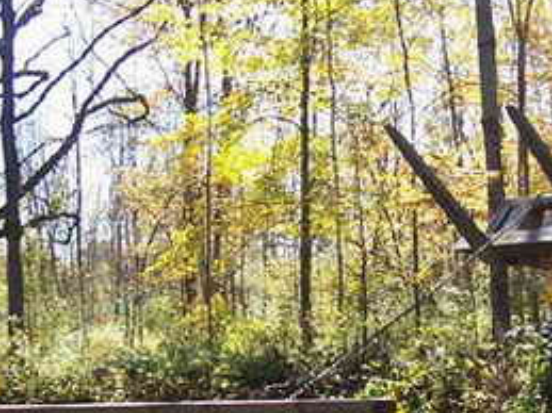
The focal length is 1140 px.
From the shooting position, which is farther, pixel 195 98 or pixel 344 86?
pixel 195 98

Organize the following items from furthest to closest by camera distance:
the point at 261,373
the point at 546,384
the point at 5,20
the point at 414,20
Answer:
the point at 414,20 > the point at 5,20 > the point at 261,373 > the point at 546,384

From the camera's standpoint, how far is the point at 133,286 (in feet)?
156

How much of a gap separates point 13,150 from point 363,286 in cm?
733

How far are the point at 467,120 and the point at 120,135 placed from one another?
67.6 ft

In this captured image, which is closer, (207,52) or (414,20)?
(207,52)

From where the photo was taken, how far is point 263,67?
63.7 feet

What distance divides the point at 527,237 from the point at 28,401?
8.57 metres

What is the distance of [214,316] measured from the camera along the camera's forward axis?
72.4 ft

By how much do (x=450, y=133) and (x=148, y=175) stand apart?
37.8ft

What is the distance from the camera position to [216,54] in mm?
19713

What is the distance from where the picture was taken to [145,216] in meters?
39.2

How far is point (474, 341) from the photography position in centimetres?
1357

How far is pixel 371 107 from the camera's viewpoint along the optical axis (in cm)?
2220

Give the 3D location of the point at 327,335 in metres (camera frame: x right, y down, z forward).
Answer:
(0.77, 1.95, 17.18)

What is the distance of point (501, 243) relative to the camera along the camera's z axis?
11377 millimetres

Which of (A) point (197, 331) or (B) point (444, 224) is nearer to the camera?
(A) point (197, 331)

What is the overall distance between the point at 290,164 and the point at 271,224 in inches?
52.6

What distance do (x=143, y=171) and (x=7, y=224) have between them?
60.0 ft

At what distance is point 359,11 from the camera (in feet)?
66.4

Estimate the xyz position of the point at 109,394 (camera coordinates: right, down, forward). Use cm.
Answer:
(-242, 278, 1704)

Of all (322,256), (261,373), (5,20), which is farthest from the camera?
(322,256)

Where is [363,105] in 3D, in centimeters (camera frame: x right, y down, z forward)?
(167, -192, 2177)
